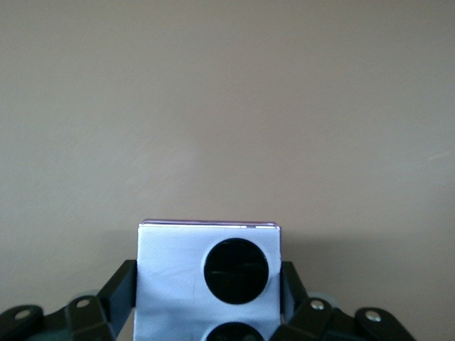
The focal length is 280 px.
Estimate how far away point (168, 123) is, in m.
0.207
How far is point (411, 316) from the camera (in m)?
0.194
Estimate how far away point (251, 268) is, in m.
0.136
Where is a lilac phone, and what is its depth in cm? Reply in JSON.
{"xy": [209, 281], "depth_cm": 13.5}
